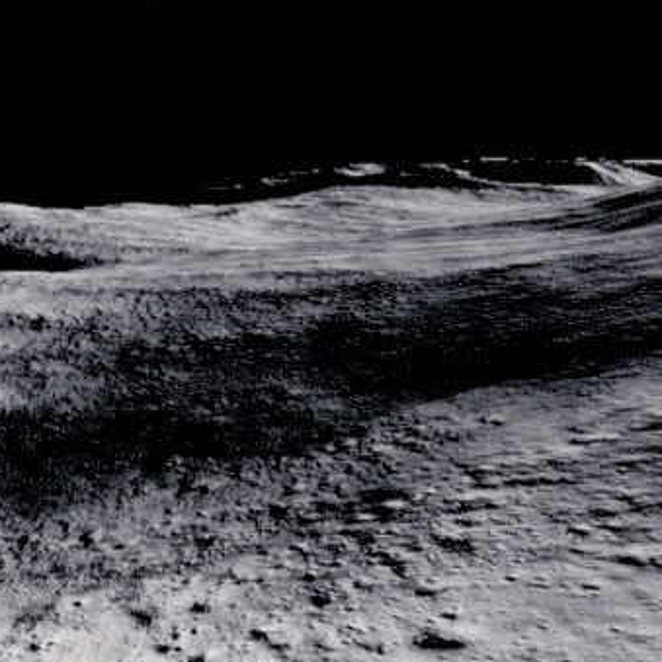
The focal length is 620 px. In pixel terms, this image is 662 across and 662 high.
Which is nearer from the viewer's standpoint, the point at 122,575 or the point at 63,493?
the point at 122,575

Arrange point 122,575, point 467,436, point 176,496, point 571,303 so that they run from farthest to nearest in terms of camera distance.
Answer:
point 571,303
point 176,496
point 467,436
point 122,575

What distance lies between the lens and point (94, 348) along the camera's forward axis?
74251 mm

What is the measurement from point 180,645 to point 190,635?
588 mm

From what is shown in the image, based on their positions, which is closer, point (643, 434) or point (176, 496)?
point (643, 434)

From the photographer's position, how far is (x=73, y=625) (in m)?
22.1

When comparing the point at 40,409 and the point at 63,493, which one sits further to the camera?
the point at 40,409

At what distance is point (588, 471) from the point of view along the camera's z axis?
22.2 meters

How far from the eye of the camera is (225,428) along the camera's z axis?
1871 inches

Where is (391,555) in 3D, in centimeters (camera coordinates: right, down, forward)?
(205, 762, 2012)

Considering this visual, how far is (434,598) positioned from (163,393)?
46.3 m

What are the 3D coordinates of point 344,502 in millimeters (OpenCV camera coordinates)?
(698, 8075, 28370)

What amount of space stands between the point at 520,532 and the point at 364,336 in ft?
142

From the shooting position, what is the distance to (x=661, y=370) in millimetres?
32546

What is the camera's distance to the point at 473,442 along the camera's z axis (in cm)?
3120

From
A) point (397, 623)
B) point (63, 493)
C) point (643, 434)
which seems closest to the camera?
point (397, 623)

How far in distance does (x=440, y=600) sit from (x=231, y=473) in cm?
2499

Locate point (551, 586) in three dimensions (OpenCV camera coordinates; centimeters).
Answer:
(556, 647, 1439)

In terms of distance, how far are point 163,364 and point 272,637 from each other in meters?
52.7

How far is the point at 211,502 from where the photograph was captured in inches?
1363

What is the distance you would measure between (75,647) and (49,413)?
4198cm

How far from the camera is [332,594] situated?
1831cm

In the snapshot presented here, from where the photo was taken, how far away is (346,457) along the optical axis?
35.6 m
